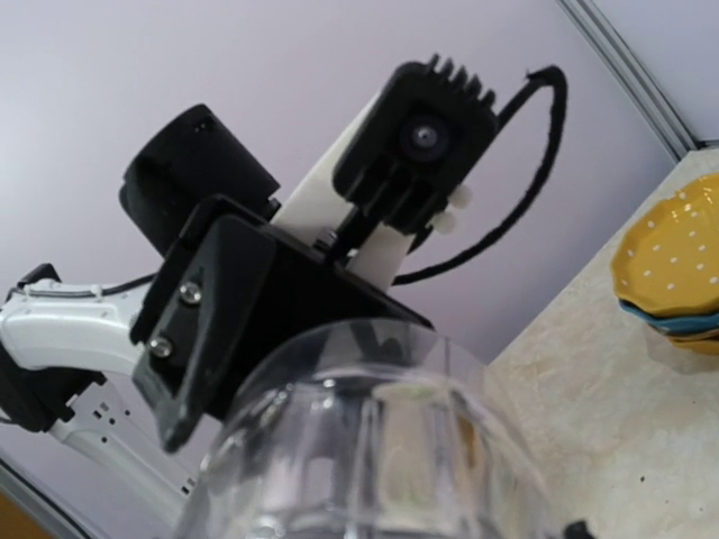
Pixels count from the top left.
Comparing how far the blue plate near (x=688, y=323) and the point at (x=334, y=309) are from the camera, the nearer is the point at (x=334, y=309).
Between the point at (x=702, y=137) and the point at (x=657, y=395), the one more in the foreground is the point at (x=657, y=395).
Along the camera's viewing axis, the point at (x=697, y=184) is 53 centimeters out.
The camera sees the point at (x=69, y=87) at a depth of 66 centimeters.
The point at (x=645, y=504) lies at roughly 38 centimeters from the camera.
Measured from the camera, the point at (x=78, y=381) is 48 centimeters away.
